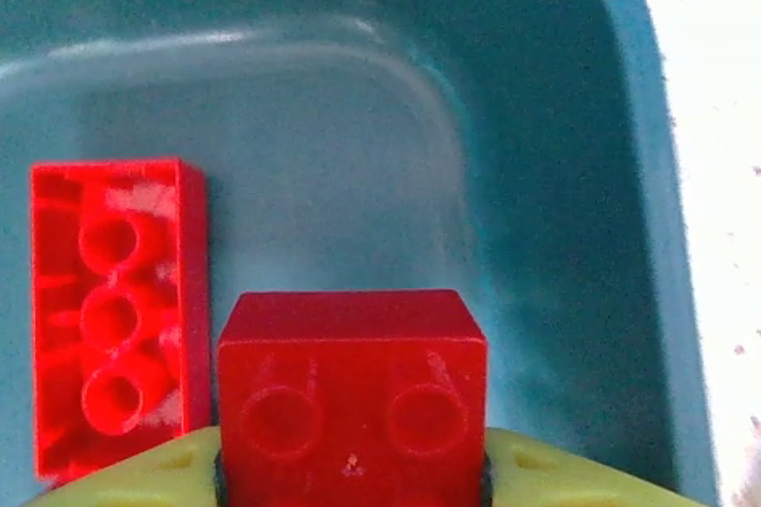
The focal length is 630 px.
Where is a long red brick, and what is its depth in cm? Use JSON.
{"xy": [116, 313], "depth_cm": 13.0}
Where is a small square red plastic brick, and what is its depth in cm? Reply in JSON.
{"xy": [353, 393], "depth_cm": 7.1}
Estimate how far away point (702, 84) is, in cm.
14.7
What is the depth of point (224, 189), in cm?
14.9
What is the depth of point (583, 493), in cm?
6.9
